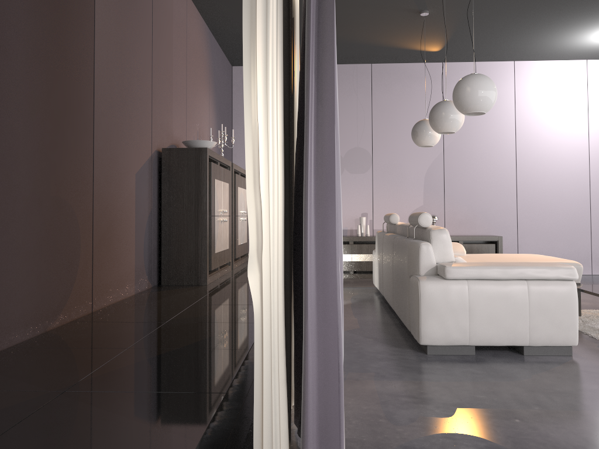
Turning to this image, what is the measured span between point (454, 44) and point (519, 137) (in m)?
1.71

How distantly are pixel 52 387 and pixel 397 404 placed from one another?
141 centimetres

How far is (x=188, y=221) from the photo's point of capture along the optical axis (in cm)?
405

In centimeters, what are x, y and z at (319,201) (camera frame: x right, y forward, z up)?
(6, 161, -1)

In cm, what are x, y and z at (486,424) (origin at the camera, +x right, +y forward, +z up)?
(75, 207, -90)

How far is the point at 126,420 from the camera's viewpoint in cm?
136

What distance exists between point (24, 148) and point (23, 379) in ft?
3.38

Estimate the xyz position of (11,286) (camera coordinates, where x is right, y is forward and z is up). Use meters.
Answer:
(-1.20, 2.17, -0.37)

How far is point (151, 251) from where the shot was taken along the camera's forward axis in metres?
3.93

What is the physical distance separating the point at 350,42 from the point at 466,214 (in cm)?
286

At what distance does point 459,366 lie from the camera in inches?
112

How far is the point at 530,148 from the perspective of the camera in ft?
23.8

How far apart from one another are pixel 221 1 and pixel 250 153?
452cm

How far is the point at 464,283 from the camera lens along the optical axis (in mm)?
3083

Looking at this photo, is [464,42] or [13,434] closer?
[13,434]

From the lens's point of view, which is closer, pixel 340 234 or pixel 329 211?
pixel 329 211

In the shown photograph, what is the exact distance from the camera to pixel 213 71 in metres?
6.22

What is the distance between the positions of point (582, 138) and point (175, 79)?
5690mm

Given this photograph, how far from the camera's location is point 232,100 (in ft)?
24.5

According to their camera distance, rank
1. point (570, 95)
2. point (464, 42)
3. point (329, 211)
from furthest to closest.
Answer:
point (570, 95) > point (464, 42) > point (329, 211)

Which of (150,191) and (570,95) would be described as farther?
(570,95)

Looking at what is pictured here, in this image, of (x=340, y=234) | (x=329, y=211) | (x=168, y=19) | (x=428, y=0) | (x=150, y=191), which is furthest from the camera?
(x=428, y=0)

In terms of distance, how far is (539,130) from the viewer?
7.25 meters
